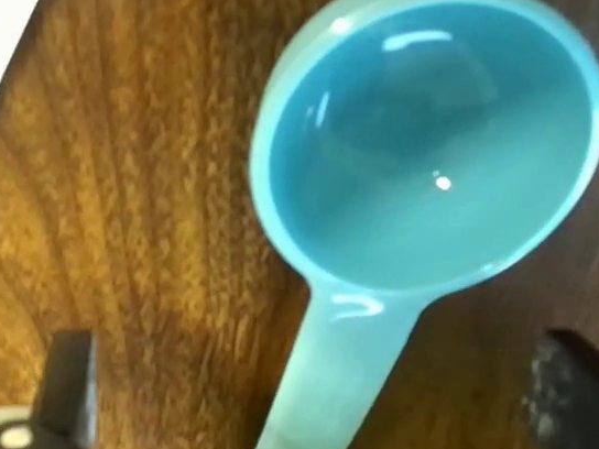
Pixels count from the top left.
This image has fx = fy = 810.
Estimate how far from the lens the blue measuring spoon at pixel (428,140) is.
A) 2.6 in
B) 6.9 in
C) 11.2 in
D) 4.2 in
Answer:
B
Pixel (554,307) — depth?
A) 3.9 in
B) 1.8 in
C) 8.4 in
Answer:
C
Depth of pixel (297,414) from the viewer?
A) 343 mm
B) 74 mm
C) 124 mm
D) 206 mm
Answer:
D
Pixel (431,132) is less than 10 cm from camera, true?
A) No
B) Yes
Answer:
A
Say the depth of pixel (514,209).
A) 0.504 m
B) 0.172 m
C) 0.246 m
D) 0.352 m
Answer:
B
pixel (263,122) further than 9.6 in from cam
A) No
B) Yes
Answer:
A
